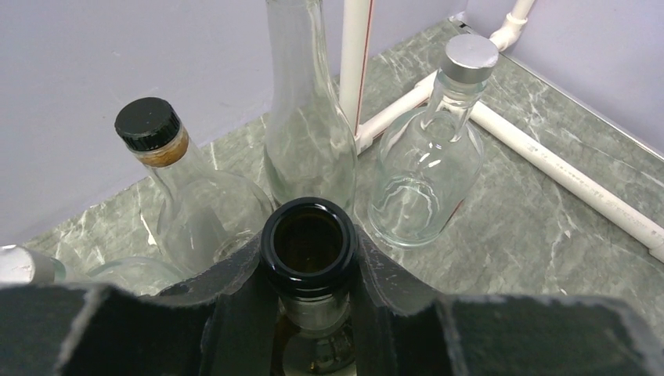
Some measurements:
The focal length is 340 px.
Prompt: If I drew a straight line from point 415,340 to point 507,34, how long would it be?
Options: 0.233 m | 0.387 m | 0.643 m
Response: 0.643 m

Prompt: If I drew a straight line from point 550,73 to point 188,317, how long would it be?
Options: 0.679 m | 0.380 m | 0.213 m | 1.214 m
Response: 0.679 m

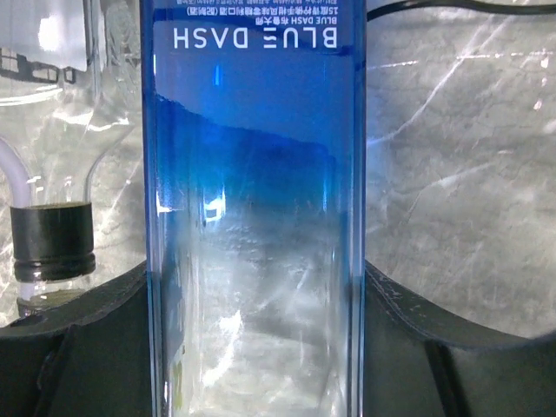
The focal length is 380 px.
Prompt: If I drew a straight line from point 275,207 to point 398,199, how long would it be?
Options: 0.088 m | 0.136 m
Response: 0.088 m

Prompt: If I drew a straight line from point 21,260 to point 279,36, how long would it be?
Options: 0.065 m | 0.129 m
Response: 0.129 m

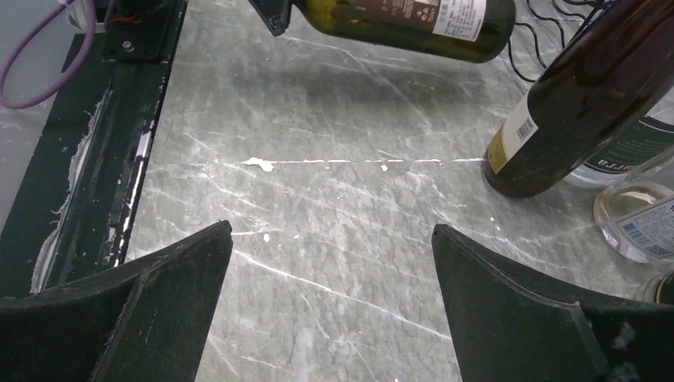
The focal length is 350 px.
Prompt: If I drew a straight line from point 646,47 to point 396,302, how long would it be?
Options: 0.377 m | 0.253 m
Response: 0.253 m

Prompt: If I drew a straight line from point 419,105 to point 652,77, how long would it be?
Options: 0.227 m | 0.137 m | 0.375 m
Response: 0.227 m

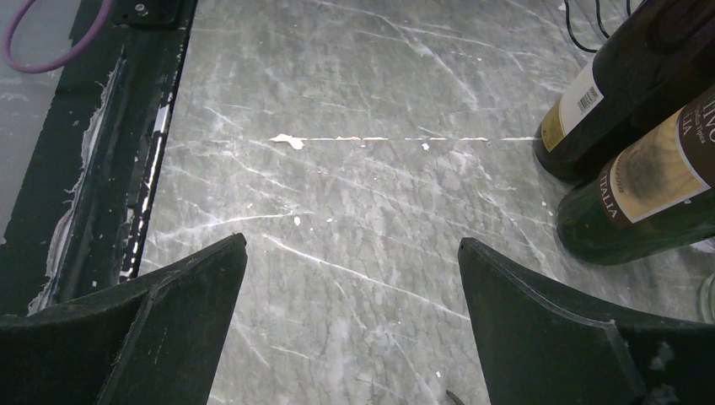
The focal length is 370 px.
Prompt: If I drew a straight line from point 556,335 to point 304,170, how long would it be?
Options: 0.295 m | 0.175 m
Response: 0.295 m

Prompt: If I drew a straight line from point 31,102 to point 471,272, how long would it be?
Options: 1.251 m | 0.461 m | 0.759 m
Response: 0.461 m

